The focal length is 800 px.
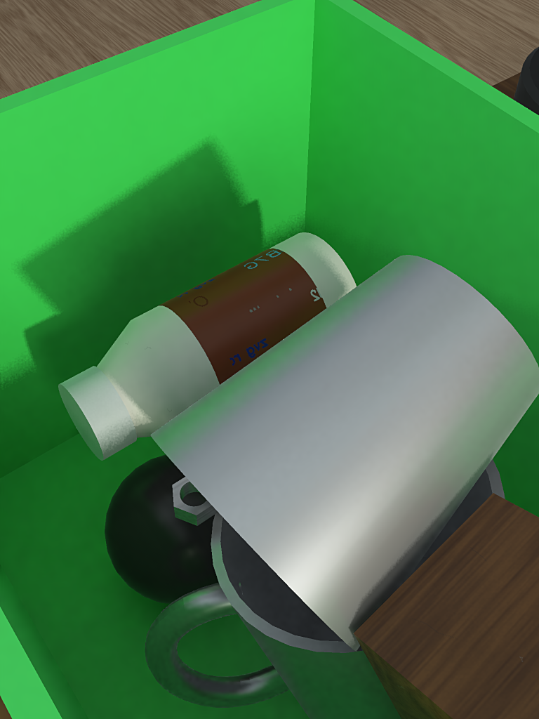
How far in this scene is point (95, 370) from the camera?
0.27 metres

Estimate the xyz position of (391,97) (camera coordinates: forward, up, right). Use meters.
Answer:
(0.278, 0.091, 0.042)

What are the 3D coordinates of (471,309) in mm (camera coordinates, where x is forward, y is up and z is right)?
(188, 12, 48)

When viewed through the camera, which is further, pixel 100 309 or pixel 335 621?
pixel 100 309

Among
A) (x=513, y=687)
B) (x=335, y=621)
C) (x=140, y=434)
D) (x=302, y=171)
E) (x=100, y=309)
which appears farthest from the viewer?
(x=302, y=171)

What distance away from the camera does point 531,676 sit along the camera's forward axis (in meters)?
0.15

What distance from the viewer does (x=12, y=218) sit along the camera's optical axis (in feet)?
0.87

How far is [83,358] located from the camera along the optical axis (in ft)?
1.10

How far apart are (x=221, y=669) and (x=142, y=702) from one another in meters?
0.03

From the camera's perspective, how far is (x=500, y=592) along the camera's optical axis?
17.0 centimetres

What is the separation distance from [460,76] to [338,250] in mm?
117

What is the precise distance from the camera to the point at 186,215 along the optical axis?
12.47 inches

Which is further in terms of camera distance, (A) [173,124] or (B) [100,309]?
(B) [100,309]

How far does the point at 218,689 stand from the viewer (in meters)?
0.27

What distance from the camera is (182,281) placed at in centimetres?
34.2

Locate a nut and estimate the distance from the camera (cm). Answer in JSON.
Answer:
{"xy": [187, 511], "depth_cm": 23.5}

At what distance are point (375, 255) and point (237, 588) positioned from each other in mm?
159

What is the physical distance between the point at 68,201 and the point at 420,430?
0.16 metres
